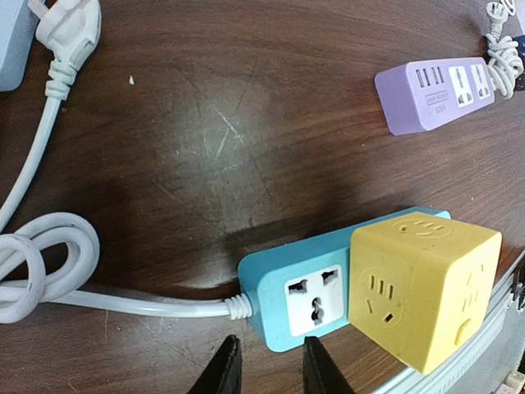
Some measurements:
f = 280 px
Relative to my fingers, the yellow plug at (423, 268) is on my right.
Measured along the approach axis, the fingertips are short of the yellow plug by 0.013 metres.
The up/down move of the end effector in its own frame that lines it up with the yellow plug is 0.025 metres up.
